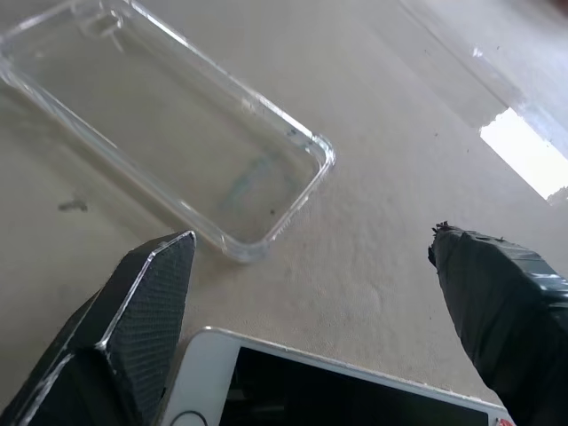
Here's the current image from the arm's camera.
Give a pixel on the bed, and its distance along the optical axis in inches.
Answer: Not found.
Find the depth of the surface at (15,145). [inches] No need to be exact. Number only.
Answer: 5
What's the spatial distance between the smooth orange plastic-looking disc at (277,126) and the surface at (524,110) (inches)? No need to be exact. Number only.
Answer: Not visible.
